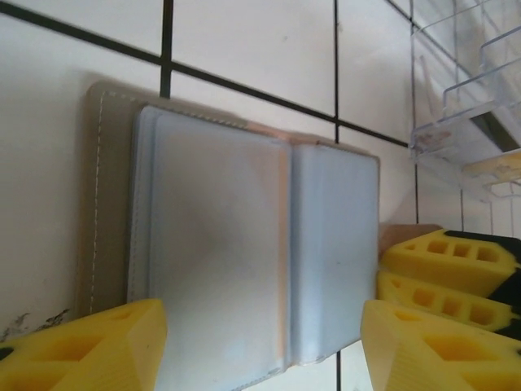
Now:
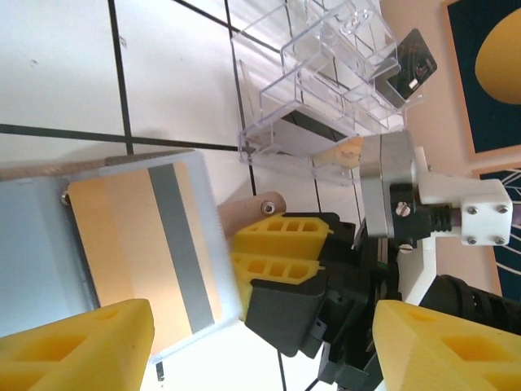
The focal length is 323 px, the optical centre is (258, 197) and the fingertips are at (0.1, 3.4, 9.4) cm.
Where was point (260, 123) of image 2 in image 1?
[439, 122]
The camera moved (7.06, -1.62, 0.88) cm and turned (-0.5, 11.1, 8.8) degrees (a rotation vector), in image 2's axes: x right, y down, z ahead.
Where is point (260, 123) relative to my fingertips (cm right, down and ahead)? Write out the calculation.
In image 1: (439, 122)
Lens distortion: small
Corrected for the turn = (439, 122) rotated by (0.5, -11.1, -8.8) degrees = (352, 105)
Disparity in x = 352 - 260 = 92 px
Pixels from centre = 352 - 258 = 94 px
Depth = (focal length * move right - pixels from centre * move ahead) / disparity = (323 * 7.06 - 94 * 0.88) / 92 = (2280.38 - 82.72) / 92 = 2197.66 / 92 = 23.9 cm
Right of the camera = (x - centre x) * depth / focal length = (260 - 258) * 23.9 / 323 = 0.1 cm
Down from the camera = (y - centre y) * depth / focal length = (123 - 197) * 23.9 / 323 = -5.5 cm
From the fingertips = (right, down, depth) - fingertips = (0.1, -5.5, 23.9) - (0.1, 3.4, 9.4) = (0.0, -8.9, 14.5) cm
Between the fingers? no
